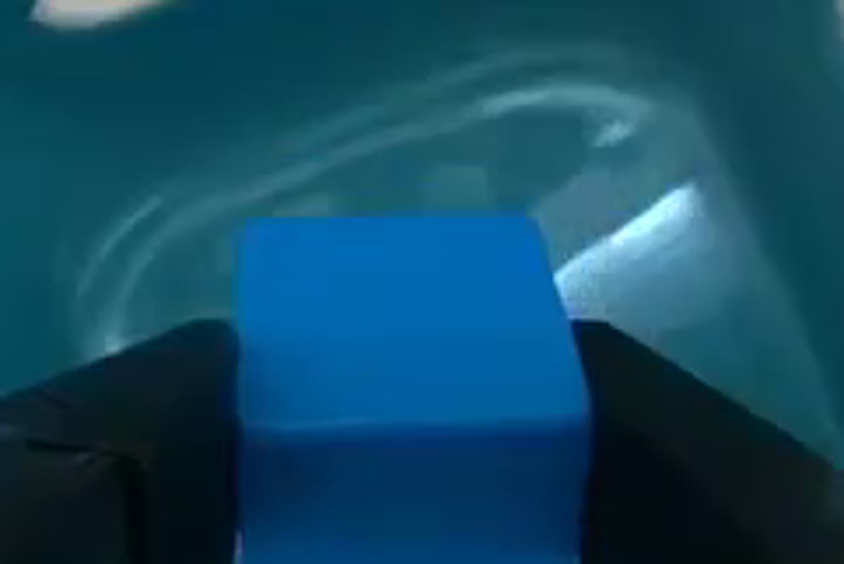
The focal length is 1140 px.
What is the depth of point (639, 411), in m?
0.085
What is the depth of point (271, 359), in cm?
10.2
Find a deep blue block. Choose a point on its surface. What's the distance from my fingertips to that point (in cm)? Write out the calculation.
Where the fingertips would meet: pixel (389, 386), depth ≈ 11.0 cm
Deep blue block: pixel (418, 415), depth ≈ 9.4 cm
Forward = object depth - fingertip depth = 9.4 - 11.0 = -1.6 cm
Right of the fingertips ≈ 0.1 cm
Down from the fingertips ≈ 0.0 cm
Total distance = √(forward² + right² + down²) = √((-1.6)² + 0.1² + 0.0²) = 1.6 cm
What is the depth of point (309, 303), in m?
0.107
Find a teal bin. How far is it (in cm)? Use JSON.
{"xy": [520, 29], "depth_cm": 18.6}
